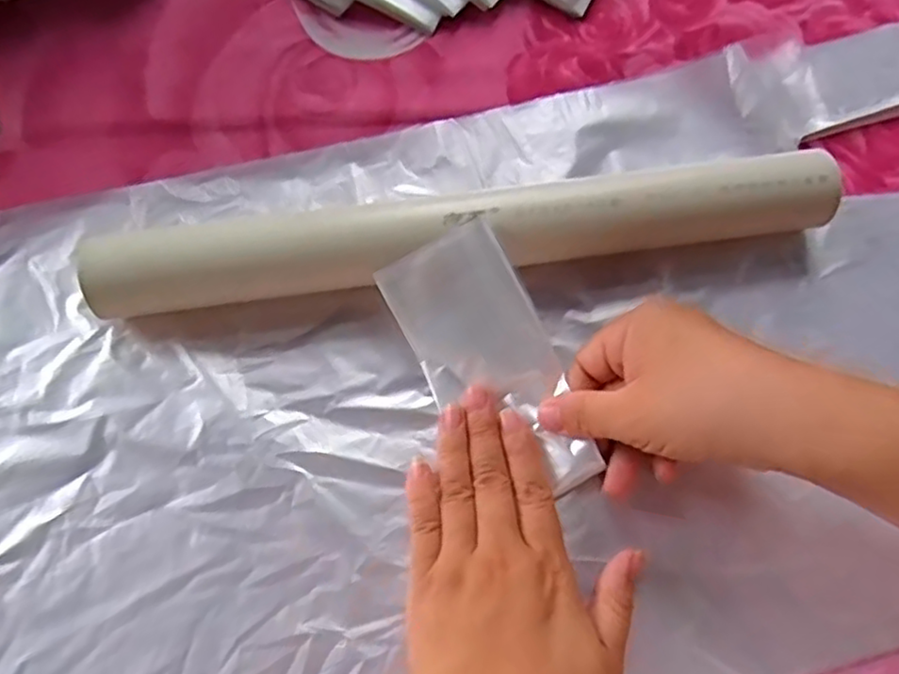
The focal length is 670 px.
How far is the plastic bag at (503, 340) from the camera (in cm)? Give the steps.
Opposite edges: (428, 242), (557, 497)
Physical size ≈ 13.3 cm
Size in pixels = sqrt((557 - 428)^2 + (497 - 242)^2) = 286 px
Depth = focal length * physical size / size in pixels = 670 * 13.3 / 286 = 31.2 cm
